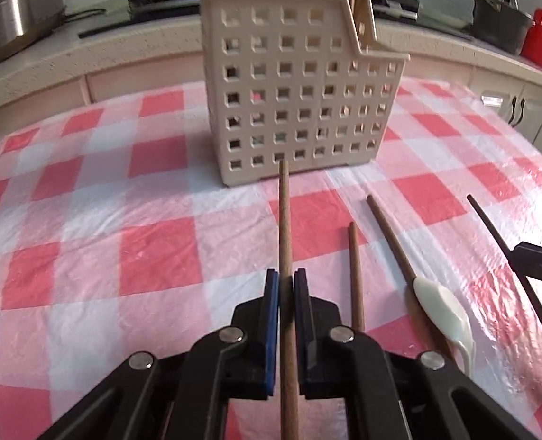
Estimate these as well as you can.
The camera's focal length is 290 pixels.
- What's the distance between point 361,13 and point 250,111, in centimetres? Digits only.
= 14
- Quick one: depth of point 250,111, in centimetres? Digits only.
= 18
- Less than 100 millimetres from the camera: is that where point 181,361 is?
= Yep.
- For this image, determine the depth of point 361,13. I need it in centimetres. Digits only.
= 20
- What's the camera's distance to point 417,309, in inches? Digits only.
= 6
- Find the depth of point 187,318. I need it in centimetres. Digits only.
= 16
